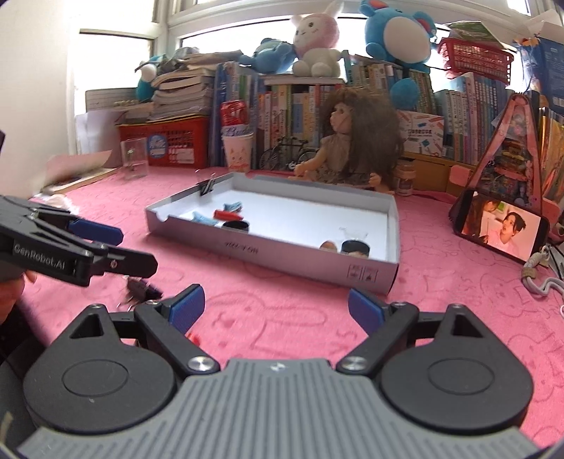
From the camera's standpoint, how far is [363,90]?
45.9cm

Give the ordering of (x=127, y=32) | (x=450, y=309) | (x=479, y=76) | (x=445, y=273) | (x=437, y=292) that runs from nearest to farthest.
(x=450, y=309) < (x=437, y=292) < (x=445, y=273) < (x=479, y=76) < (x=127, y=32)

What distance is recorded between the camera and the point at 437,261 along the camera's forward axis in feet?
0.924

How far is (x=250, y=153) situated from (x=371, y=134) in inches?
12.25

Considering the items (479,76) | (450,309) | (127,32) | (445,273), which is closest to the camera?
(450,309)

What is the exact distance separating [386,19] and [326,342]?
27.84 inches

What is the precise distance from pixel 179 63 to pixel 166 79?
127 mm

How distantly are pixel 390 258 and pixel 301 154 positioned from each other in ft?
1.468

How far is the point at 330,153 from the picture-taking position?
0.547m

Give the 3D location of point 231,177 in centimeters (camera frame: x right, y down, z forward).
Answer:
(-9.3, -9.4, 50.1)

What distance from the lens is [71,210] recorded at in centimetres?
36.7

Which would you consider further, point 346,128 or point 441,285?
point 346,128

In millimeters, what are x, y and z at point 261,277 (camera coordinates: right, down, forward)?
(-17, 51, 253)

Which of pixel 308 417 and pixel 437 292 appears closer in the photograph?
pixel 308 417

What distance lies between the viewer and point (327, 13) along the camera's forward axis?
595mm

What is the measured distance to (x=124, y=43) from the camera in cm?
69.7

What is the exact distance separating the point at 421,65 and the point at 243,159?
0.546 metres

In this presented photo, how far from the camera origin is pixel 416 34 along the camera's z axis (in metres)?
0.475

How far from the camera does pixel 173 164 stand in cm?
74.5

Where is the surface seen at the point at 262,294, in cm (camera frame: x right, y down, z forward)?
(-1.5, 6.2, 22.9)

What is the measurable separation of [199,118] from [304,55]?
0.345 metres

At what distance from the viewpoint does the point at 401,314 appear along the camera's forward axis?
0.265 feet
